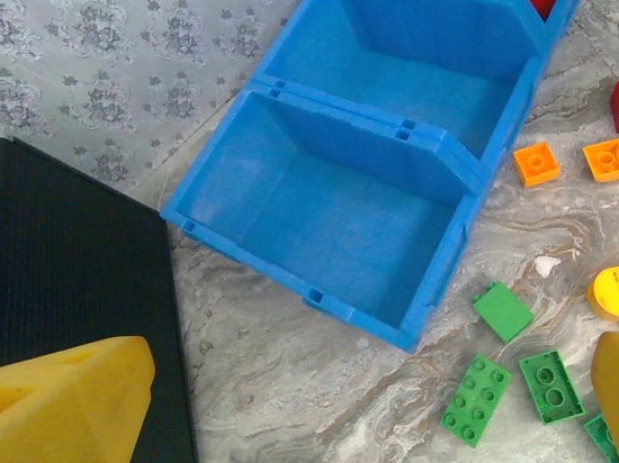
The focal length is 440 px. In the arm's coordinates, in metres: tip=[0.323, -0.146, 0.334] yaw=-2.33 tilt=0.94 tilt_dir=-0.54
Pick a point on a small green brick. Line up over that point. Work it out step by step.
Small green brick: pixel (482, 389)
Where the gripper would land: (477, 399)
Gap right in the image ≈ 0.005 m
Gap up in the image ≈ 0.008 m
Image right, in the arm's axes = (cos(yaw), sin(yaw)) = (cos(-2.33), sin(-2.33)) = (-0.688, -0.725)
Image up, in the arm's axes = (-sin(yaw), cos(yaw)) = (0.725, -0.688)
Move = gap right × image right + gap up × image up = 0.005 × (-0.688, -0.725) + 0.008 × (0.725, -0.688) = (0.002, -0.009) m
Target = tip + move = (0.323, -0.146) + (0.002, -0.009) = (0.325, -0.155) m
Length of the move = √(0.002² + (-0.009)²) = 0.009 m
Lined up already (within 0.02 m)? 0.009 < 0.02, so yes
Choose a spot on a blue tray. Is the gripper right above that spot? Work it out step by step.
Blue tray: pixel (343, 175)
Where the gripper would land: (477, 399)
Gap right in the image ≈ -0.118 m
Gap up in the image ≈ 0.223 m
Image right, in the arm's axes = (cos(yaw), sin(yaw)) = (cos(-2.33), sin(-2.33)) = (-0.688, -0.725)
Image up, in the arm's axes = (-sin(yaw), cos(yaw)) = (0.725, -0.688)
Move = gap right × image right + gap up × image up = -0.118 × (-0.688, -0.725) + 0.223 × (0.725, -0.688) = (0.243, -0.068) m
Target = tip + move = (0.323, -0.146) + (0.243, -0.068) = (0.566, -0.214) m
Length of the move = √(0.243² + (-0.068)²) = 0.252 m
Lined up (within 0.02 m)? 0.252 ≥ 0.02, so no
